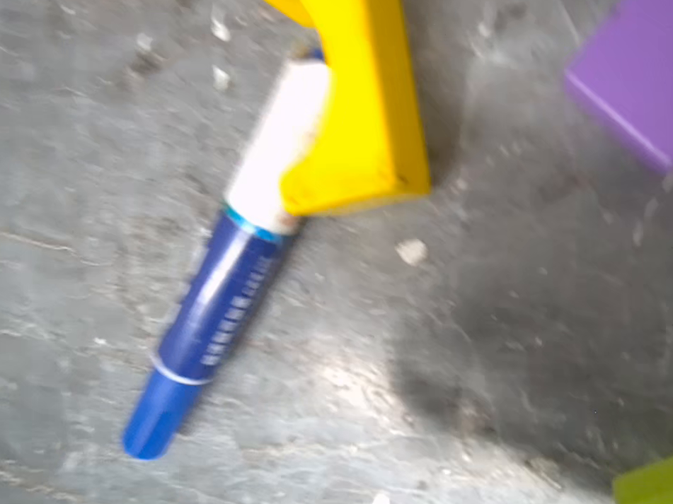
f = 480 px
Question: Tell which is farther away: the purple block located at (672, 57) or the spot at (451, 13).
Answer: spot at (451, 13)

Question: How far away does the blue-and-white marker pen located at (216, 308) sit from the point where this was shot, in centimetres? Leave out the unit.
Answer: 14.1

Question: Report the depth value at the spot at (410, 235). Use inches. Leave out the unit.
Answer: 5.1

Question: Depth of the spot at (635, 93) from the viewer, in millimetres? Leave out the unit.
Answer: 87

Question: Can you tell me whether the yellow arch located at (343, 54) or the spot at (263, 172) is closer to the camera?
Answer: yellow arch located at (343, 54)

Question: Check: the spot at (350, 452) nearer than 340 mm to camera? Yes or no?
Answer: Yes.

